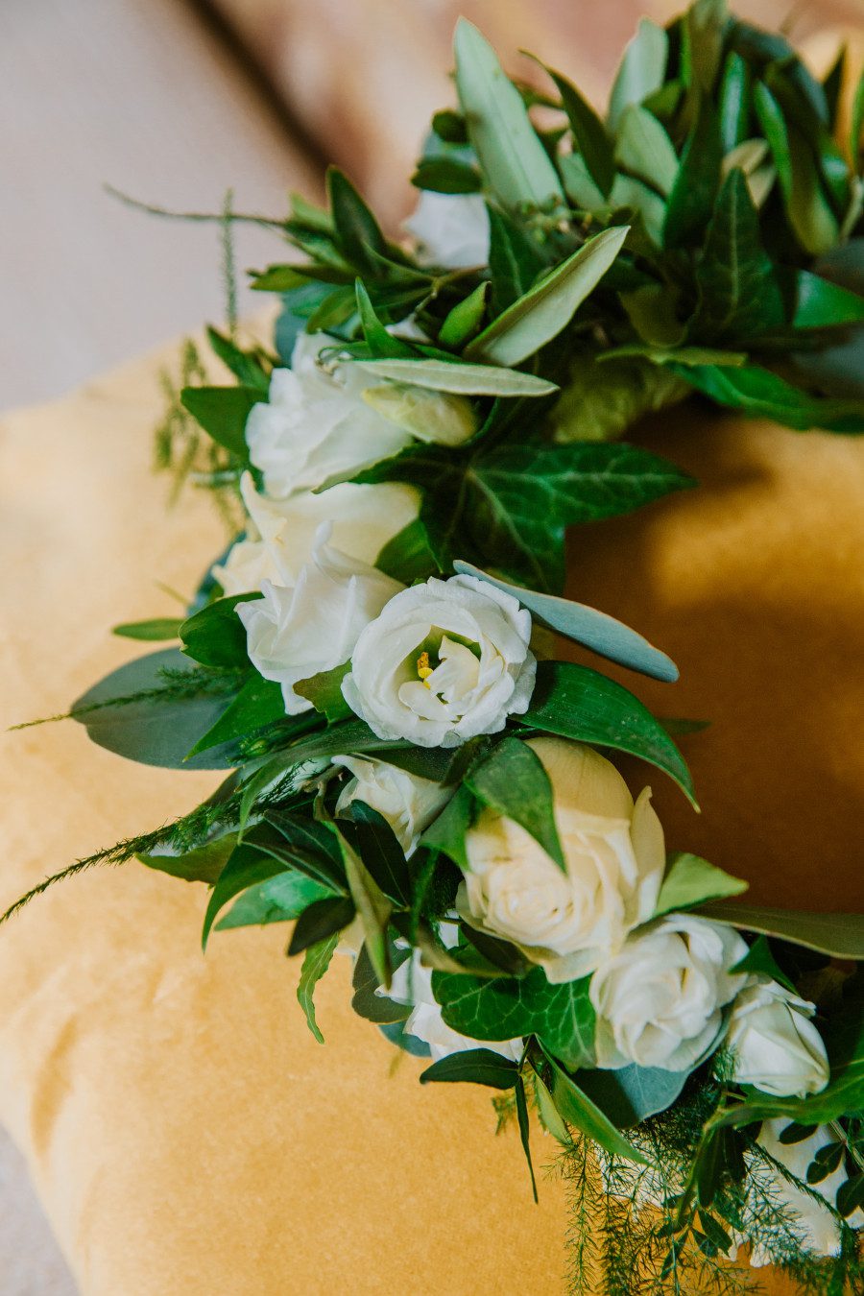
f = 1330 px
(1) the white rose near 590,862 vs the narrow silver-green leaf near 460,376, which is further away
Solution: the narrow silver-green leaf
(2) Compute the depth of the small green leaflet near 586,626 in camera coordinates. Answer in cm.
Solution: about 34.8 centimeters
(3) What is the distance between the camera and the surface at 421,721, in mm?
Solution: about 331 millimeters
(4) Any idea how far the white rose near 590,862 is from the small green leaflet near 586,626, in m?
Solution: about 0.067 meters
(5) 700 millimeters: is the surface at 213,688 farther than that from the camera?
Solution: no
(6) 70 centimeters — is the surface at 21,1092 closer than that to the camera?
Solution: yes
